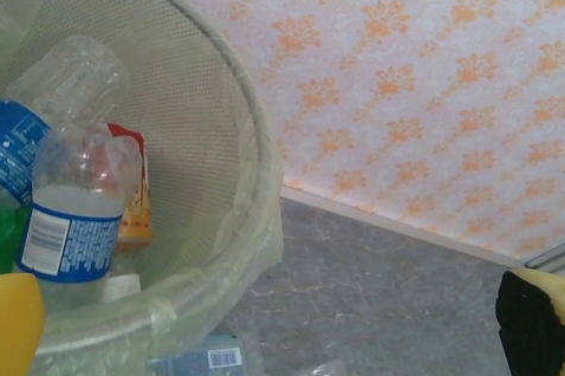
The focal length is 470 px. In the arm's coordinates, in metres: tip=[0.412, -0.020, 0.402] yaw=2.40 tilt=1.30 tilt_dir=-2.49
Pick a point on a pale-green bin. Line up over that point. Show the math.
Pale-green bin: at (242, 110)
Going straight down, the gripper lands: below the image
Offset right in the image ≈ 0.050 m
Offset up in the image ≈ 0.184 m
Image right, in the arm's axes = (cos(yaw), sin(yaw)) = (cos(2.40), sin(2.40)) = (-0.737, 0.675)
Image up, in the arm's axes = (-sin(yaw), cos(yaw)) = (-0.675, -0.737)
Move = offset right * image right + offset up * image up = 0.050 * (-0.737, 0.675) + 0.184 * (-0.675, -0.737) = (-0.161, -0.102) m
Goal = tip + move = (0.412, -0.020) + (-0.161, -0.102) = (0.251, -0.122) m
Length of the move = sqrt((-0.161)^2 + (-0.102)^2) = 0.191 m
Lined up before moving (within 0.02 m)? 0.191 >= 0.02, so no
